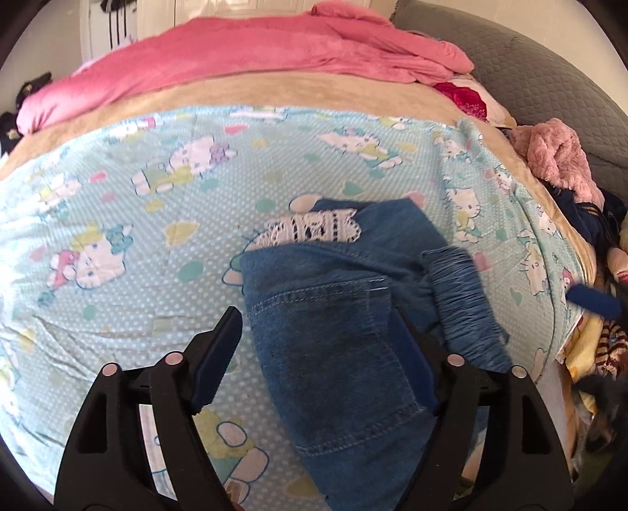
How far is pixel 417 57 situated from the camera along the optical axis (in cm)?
69.1

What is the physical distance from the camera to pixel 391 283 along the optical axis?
0.144 meters

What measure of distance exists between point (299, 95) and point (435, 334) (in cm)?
47.3

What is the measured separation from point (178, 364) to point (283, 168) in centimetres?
23.8

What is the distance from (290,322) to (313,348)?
0.020 m

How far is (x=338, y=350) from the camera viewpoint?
12.8 centimetres

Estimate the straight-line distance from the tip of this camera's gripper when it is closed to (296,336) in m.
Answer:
0.017

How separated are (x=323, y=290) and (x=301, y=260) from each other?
2.5 cm

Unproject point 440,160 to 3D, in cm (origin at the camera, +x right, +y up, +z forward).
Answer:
(20.8, 14.8, 33.8)

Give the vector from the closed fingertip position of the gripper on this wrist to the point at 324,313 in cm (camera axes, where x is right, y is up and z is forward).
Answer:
(0.7, -0.1, 0.7)

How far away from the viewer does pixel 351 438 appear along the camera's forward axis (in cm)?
9.8

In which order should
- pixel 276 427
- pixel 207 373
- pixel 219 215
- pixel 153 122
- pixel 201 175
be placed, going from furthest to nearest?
pixel 153 122 → pixel 201 175 → pixel 219 215 → pixel 276 427 → pixel 207 373

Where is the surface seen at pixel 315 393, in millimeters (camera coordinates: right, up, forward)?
(1, -77, 115)

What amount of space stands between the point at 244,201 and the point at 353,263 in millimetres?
130

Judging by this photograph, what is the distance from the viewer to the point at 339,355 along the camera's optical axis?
127 millimetres

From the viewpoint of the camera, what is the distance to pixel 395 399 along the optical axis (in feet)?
0.357

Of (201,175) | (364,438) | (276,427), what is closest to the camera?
(364,438)

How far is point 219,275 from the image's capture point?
18.0cm

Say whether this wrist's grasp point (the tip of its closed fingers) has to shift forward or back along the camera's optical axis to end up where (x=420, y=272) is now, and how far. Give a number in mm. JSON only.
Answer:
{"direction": "forward", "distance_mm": 24}

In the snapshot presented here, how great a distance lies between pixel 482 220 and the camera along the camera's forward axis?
0.918ft

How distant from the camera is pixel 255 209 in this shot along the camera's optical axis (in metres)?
0.222

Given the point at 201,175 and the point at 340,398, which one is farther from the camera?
the point at 201,175

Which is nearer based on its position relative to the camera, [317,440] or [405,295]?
[317,440]

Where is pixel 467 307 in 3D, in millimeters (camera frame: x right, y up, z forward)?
(93, -34, 122)

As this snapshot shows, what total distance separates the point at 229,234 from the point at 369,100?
47.0 centimetres

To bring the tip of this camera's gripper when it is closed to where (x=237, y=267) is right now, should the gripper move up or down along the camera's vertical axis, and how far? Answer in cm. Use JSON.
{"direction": "up", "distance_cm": 2.2}

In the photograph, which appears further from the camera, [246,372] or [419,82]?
[419,82]
